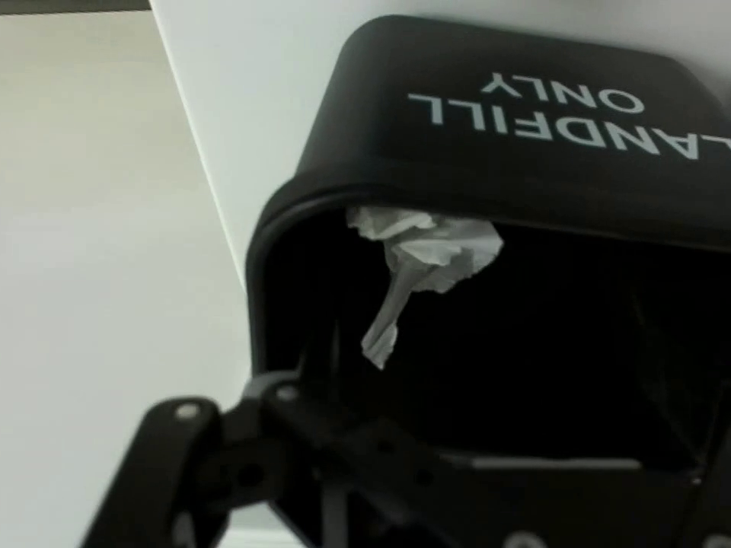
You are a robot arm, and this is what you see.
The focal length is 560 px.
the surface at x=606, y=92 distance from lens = 22.0cm
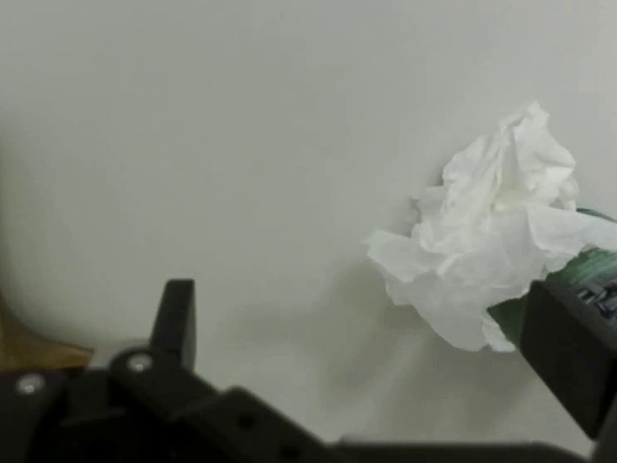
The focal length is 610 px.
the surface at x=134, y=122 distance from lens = 19.8cm
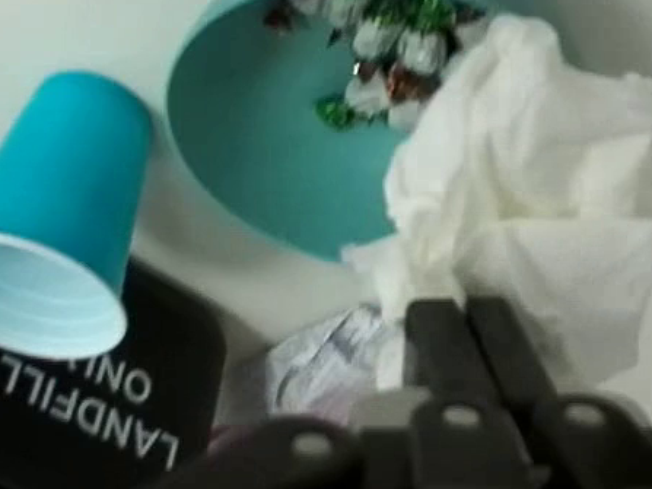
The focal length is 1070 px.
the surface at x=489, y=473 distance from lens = 11.6cm
